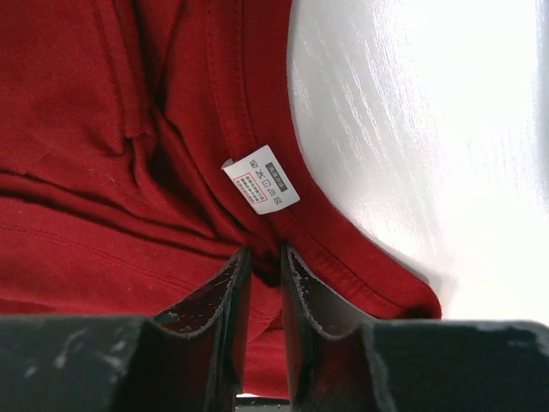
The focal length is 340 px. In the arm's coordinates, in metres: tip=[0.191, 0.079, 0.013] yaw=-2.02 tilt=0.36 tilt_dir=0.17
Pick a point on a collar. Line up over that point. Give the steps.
Collar: at (264, 253)
Going straight down, the gripper lands at: (266, 254)
Error right in the image ~ 0.000 m
Error up in the image ~ 0.002 m
Image right, in the arm's axes = (cos(yaw), sin(yaw)) = (cos(-2.02), sin(-2.02)) = (-0.434, -0.901)
Image up, in the arm's axes = (-sin(yaw), cos(yaw)) = (0.901, -0.434)
Move = error right * image right + error up * image up = 0.000 * (-0.434, -0.901) + 0.002 * (0.901, -0.434) = (0.002, -0.001) m
New position = tip + move = (0.191, 0.079) + (0.002, -0.001) = (0.193, 0.078) m
Distance to move = sqrt(0.002**2 + (-0.001)**2) = 0.002 m
Lined up to begin with (within 0.02 m)? 0.002 < 0.02, so yes
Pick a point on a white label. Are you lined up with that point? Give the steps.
White label: at (262, 178)
Going straight down, the gripper lands at: (266, 254)
Error right in the image ~ 0.000 m
Error up in the image ~ 0.041 m
Image right, in the arm's axes = (cos(yaw), sin(yaw)) = (cos(-2.02), sin(-2.02)) = (-0.434, -0.901)
Image up, in the arm's axes = (-sin(yaw), cos(yaw)) = (0.901, -0.434)
Move = error right * image right + error up * image up = 0.000 * (-0.434, -0.901) + 0.041 * (0.901, -0.434) = (0.037, -0.018) m
New position = tip + move = (0.191, 0.079) + (0.037, -0.018) = (0.228, 0.061) m
Distance to move = sqrt(0.037**2 + (-0.018)**2) = 0.041 m
Lined up (within 0.02 m)? 0.041 >= 0.02, so no
